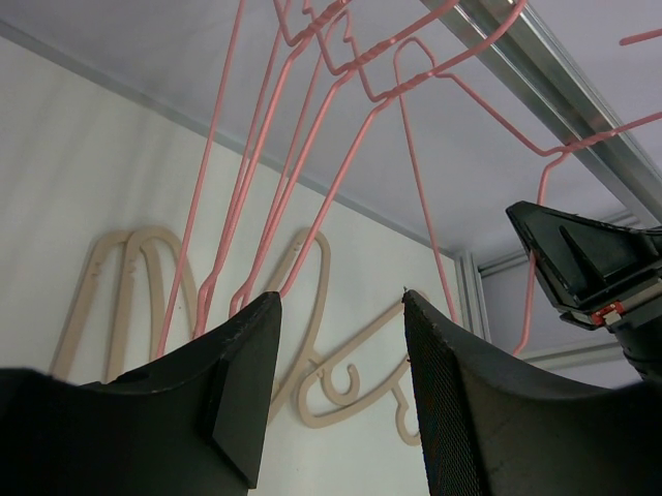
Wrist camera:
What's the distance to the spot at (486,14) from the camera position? around 20.8cm
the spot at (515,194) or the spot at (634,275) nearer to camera the spot at (634,275)
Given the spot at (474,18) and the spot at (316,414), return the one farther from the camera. the spot at (316,414)
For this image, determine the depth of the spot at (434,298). around 92.1cm
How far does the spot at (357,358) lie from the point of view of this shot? around 70.6cm
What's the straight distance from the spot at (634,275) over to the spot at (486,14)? around 18.5cm
